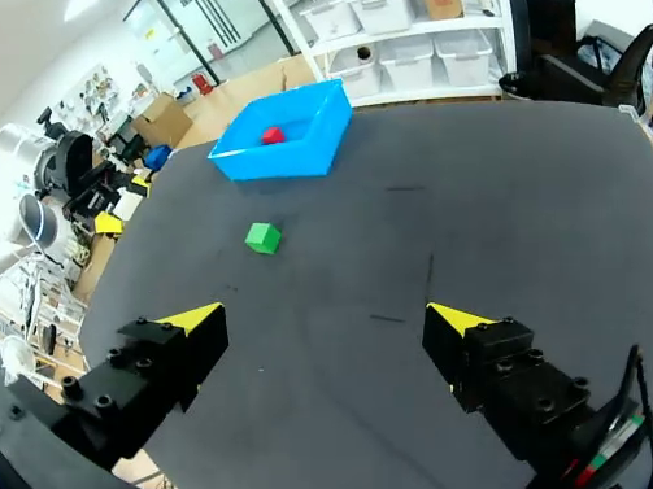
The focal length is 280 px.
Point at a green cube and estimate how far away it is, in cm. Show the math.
Position in the image: (262, 238)
Edge pixels: (246, 232), (280, 243)
Size in pixels = √((280 − 246)² + (243 − 232)²) = 36 px
Real size ≈ 4.7 cm
Depth = focal length × real size ÷ size in pixels = 280 × 4.7 ÷ 36 = 36.6 cm
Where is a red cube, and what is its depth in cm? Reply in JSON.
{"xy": [271, 136], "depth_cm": 47.5}
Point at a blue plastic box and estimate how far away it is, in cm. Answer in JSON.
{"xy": [290, 162], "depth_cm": 39.9}
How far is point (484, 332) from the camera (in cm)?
7.4
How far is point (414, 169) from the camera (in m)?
0.342
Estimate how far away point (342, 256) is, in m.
0.311
